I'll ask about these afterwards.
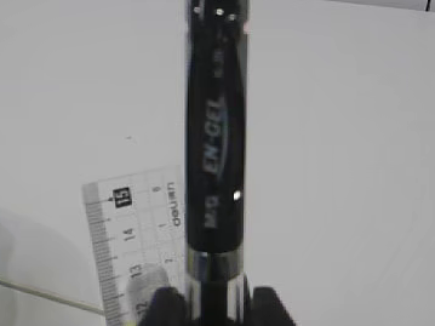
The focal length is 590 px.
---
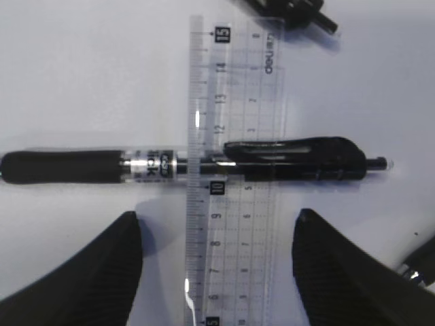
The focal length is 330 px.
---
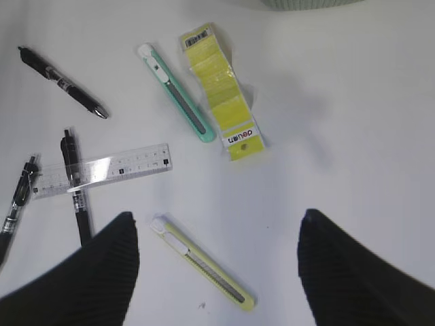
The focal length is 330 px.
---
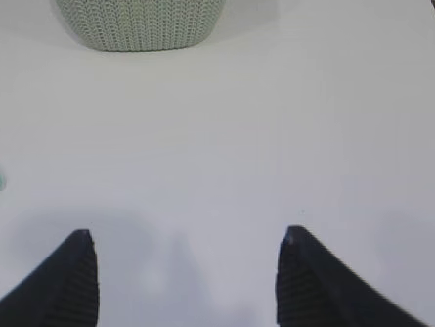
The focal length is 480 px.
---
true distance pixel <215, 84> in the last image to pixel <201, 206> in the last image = 4.4 inches.
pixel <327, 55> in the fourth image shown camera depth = 16.8 inches.
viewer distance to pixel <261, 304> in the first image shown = 4.2 inches.
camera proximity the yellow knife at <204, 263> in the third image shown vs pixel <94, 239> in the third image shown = Pixel <94, 239> in the third image shown.
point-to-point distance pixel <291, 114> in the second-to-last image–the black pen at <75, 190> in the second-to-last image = 9.7 inches.
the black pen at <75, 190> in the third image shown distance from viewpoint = 14.6 inches.
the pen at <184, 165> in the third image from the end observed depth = 4.7 inches.
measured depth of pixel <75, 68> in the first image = 22.8 inches.
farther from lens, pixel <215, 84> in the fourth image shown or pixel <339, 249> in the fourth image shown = Pixel <215, 84> in the fourth image shown.
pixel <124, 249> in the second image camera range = 3.9 inches.
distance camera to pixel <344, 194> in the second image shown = 5.0 inches.
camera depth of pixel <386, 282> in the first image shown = 12.8 inches.
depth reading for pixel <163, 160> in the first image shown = 17.1 inches.
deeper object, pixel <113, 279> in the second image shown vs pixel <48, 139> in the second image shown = Pixel <48, 139> in the second image shown.
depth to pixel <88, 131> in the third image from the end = 4.8 inches.
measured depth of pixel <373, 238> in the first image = 14.1 inches.
